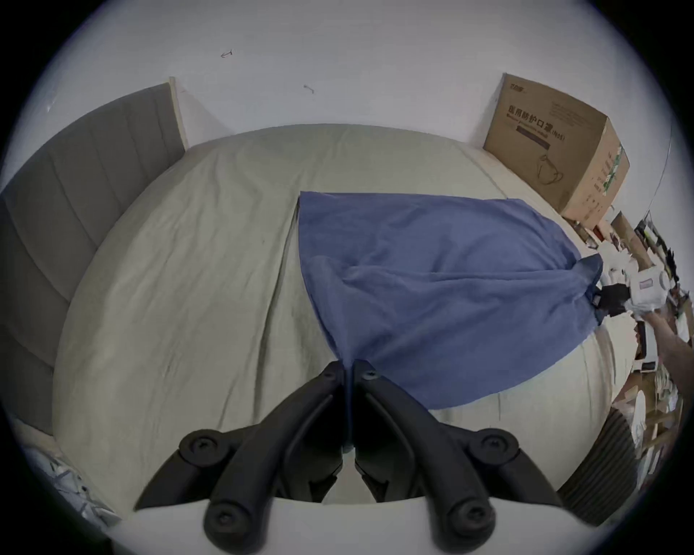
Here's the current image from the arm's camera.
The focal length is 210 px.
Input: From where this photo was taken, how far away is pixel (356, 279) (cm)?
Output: 21.6 centimetres
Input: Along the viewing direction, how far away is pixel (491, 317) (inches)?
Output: 7.7 inches
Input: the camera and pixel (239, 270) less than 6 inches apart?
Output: No
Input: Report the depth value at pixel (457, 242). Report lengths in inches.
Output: 10.4 inches
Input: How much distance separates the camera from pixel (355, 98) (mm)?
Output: 637 millimetres
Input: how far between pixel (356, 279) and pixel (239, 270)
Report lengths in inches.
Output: 5.4 inches
